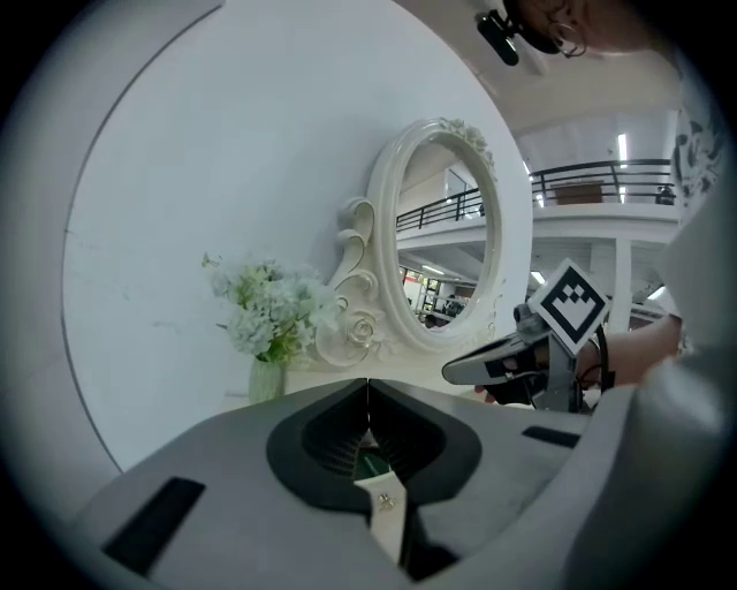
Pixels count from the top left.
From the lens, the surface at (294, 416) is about 6.3 centimetres away.
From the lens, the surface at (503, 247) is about 52.1 centimetres away.
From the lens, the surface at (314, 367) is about 30.0 centimetres away.
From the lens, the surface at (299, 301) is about 18.0 centimetres away.
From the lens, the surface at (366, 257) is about 31.2 centimetres away.
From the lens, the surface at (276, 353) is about 20.1 centimetres away.
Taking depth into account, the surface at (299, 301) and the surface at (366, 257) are 16.8 centimetres apart.
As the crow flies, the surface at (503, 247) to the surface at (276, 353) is 72.8 centimetres.
